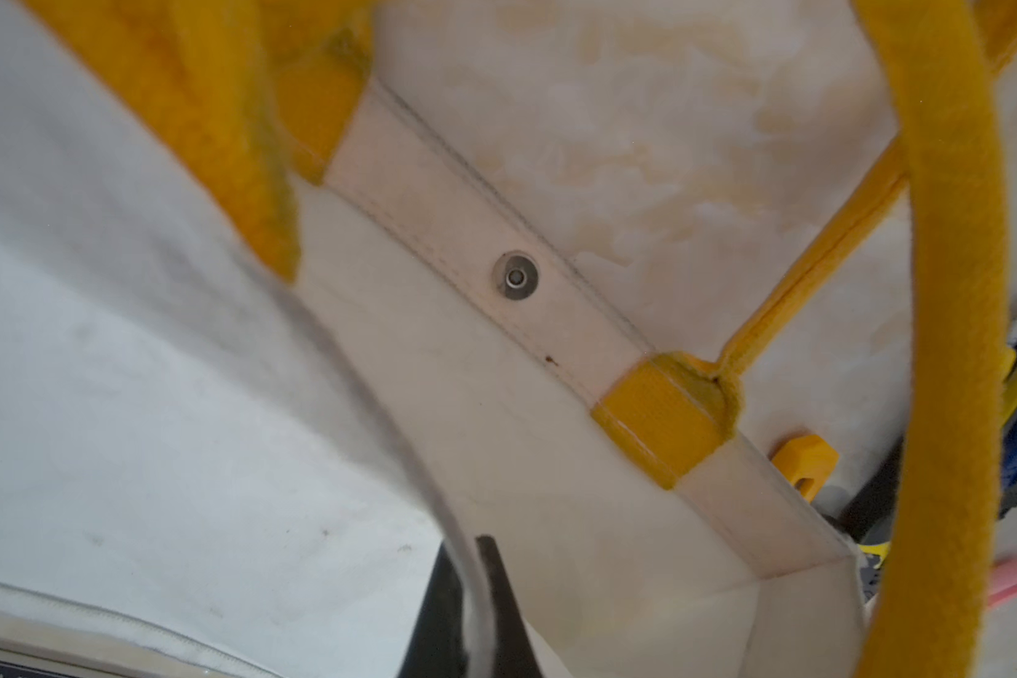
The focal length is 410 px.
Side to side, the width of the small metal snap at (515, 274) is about 0.6 inches.
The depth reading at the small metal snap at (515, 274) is 5.4 inches.
